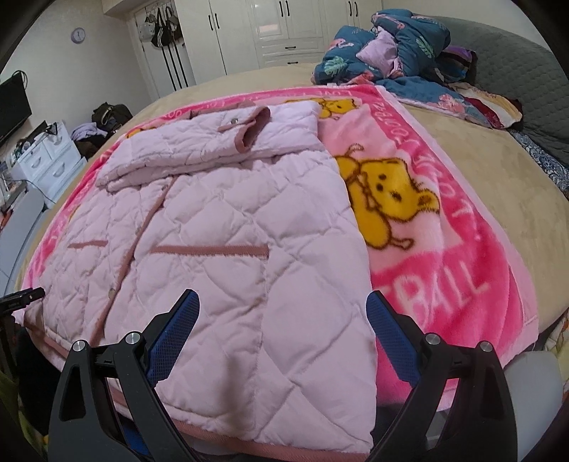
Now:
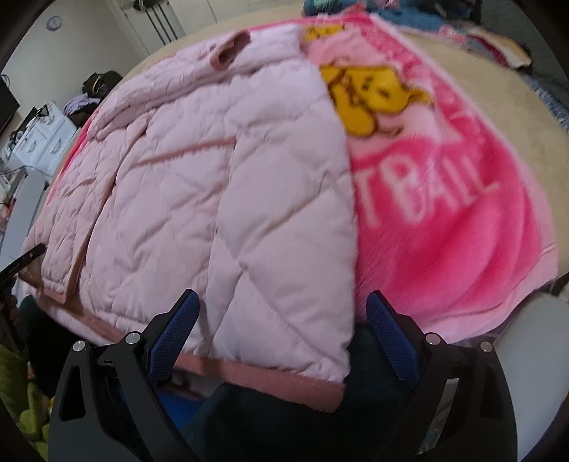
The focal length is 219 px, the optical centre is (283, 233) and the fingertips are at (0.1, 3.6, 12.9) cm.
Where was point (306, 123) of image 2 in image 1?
[334, 241]
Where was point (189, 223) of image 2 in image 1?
[234, 336]
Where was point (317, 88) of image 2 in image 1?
[340, 195]
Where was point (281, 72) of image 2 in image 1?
[304, 168]
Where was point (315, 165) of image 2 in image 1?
[346, 293]
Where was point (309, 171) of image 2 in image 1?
[342, 299]
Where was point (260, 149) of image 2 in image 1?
[293, 267]
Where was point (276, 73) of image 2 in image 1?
[299, 167]
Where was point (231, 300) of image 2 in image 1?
[282, 405]
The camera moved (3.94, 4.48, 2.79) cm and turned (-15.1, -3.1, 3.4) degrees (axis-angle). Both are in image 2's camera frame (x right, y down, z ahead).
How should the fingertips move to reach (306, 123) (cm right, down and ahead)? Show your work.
Match in image 1: (334, 241)
Lens distortion: too large to triangulate
Depth by eye: about 17.1 cm
Right of the camera: about 2.0 cm
Down from the camera: about -9.5 cm
Offset = (right, down, depth) - fingertips = (2.0, -9.5, 17.1) - (0.1, 3.6, 12.9) = (1.9, -13.1, 4.2) cm
Between the fingers? no
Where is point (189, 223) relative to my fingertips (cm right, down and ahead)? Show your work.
Match in image 1: (234, 336)
Lens distortion: large, but it mostly cancels out here
With the camera's turn undone = (234, 336) rotated by (15.1, 3.1, -3.4) degrees = (254, 273)
Disparity in x = 254 - 189 = 65 px
Pixels from centre = 254 - 283 = -29 px
Depth = (focal length * move right - pixels from centre * move ahead) / disparity = (219 * 3.94 - (-29) * 2.79) / 65 = (862.86 - (-80.91)) / 65 = 943.77 / 65 = 14.5 cm
Right of the camera: about -6.6 cm
Down from the camera: about -0.7 cm
Offset = (right, down, depth) - fingertips = (-6.6, -0.7, 14.5) - (0.1, 3.6, 12.9) = (-6.7, -4.3, 1.6) cm
Between the fingers? no
